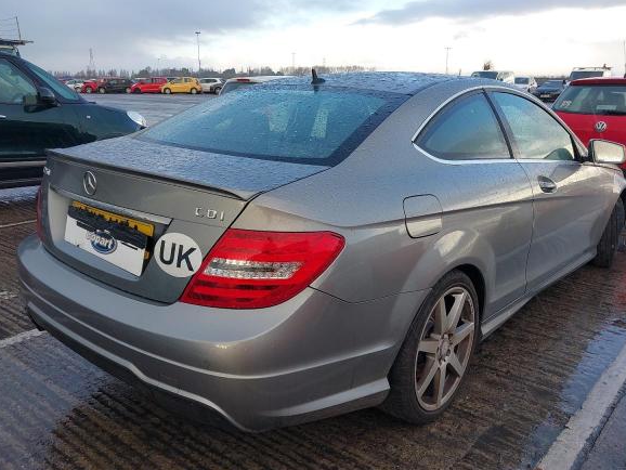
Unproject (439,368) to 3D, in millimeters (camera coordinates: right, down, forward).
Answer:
(557, 591, 2558)

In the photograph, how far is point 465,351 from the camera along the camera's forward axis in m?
2.75

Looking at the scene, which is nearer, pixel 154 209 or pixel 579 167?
pixel 154 209

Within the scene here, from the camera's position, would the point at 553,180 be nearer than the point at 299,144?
No

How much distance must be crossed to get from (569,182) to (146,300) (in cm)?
271

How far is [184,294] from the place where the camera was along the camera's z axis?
1.95 m

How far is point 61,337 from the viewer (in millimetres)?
2366

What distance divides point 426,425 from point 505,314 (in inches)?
33.7

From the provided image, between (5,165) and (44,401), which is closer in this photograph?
(44,401)

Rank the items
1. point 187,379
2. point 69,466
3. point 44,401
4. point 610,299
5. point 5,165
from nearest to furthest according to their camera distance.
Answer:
point 187,379
point 69,466
point 44,401
point 610,299
point 5,165

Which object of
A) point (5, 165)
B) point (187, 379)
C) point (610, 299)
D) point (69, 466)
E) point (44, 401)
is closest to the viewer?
point (187, 379)

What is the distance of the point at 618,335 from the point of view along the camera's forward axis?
3.56m

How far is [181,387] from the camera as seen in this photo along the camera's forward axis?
195 cm

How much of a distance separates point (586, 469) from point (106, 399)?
2.12m

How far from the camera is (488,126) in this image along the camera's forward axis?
9.99 ft

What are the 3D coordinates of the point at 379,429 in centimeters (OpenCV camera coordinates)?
(29, 86, 256)

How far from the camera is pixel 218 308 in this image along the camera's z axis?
74.8 inches

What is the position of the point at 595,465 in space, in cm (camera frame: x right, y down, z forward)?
(114, 93, 233)

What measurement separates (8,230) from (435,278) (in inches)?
184

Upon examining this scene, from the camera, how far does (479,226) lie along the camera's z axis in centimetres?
261

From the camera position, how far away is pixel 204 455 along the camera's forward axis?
2.38 metres

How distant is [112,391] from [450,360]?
1614 millimetres

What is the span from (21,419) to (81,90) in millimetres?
58301
